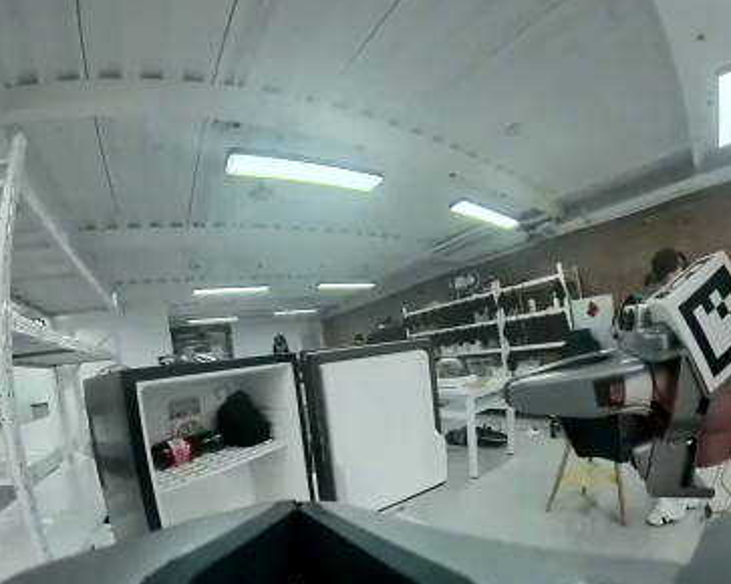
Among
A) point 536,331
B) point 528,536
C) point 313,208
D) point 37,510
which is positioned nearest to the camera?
point 37,510

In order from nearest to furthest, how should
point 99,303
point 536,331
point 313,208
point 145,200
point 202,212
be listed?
1. point 99,303
2. point 145,200
3. point 202,212
4. point 313,208
5. point 536,331

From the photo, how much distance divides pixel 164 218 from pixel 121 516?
3.17 m

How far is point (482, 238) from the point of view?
4.61 metres

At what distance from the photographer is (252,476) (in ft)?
2.31

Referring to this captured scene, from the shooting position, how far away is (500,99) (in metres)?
2.19

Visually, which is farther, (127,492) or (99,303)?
(99,303)

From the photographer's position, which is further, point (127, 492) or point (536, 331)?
point (536, 331)

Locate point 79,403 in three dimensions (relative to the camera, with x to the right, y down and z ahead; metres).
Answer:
(-2.377, 0.871, 1.716)

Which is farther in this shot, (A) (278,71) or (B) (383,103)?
(B) (383,103)

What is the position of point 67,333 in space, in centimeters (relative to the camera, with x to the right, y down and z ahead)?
(-244.3, 24.2, 175.4)

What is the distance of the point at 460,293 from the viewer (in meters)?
4.90

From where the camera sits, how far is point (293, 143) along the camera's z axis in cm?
230.7

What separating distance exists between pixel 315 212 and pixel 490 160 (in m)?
1.92

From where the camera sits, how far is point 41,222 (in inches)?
27.74

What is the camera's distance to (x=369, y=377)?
0.76 metres

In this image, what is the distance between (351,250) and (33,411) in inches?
221.95

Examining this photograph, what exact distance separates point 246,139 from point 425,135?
4.718 ft

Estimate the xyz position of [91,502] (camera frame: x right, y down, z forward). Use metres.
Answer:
(-1.252, 0.967, 0.828)

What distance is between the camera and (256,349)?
14.822ft

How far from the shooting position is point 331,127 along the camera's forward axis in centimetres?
207.4

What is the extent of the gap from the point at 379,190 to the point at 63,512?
3.61 m

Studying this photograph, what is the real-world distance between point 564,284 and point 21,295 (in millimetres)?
5260
